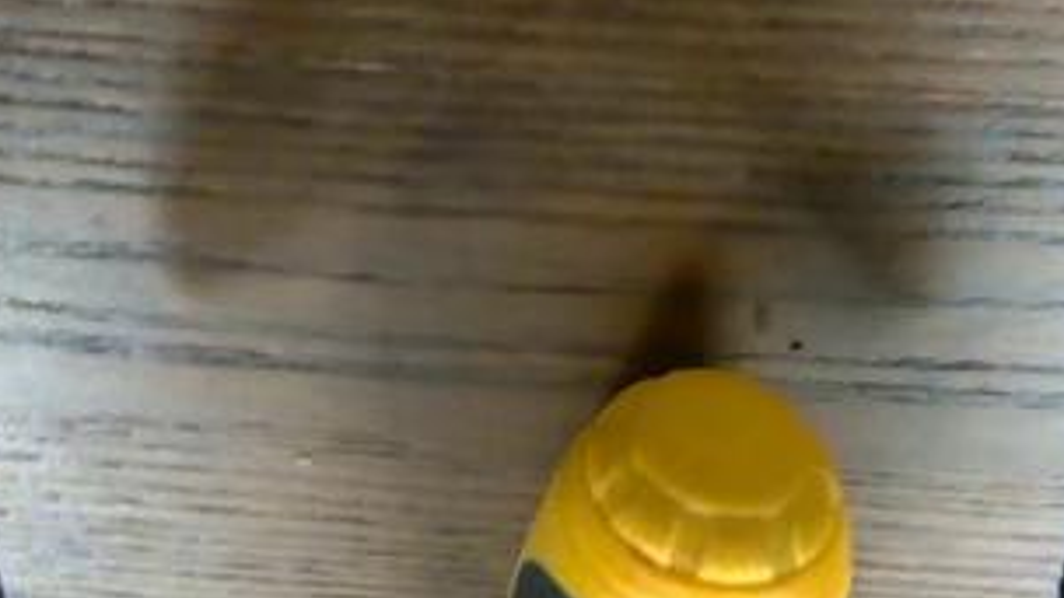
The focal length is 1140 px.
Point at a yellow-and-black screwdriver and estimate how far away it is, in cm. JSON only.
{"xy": [687, 557], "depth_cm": 8.8}
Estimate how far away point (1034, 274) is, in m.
0.107
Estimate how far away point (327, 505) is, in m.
0.125
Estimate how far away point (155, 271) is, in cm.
11.2
